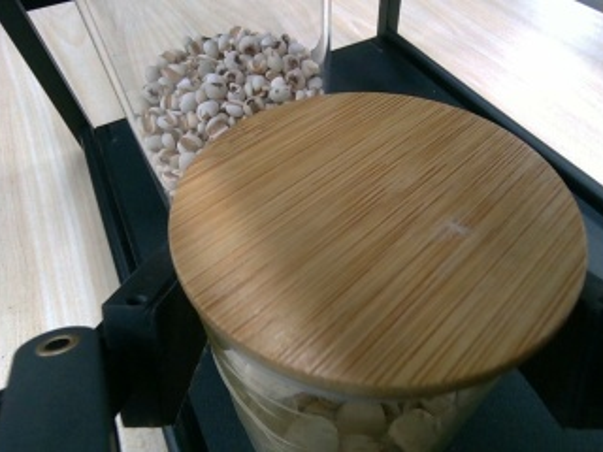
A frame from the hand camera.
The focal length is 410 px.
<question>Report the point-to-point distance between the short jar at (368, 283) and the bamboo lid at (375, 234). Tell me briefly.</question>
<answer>They're about 0.4 inches apart.</answer>
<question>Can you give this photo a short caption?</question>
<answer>Gripper around a wooden-lidded jar on a dark rack</answer>
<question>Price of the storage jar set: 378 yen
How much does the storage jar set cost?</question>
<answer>378 yen</answer>
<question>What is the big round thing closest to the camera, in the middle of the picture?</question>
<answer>A wooden lid on a jar</answer>
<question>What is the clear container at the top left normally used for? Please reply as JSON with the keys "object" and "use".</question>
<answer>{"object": "clear container", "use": "storing dry food"}</answer>
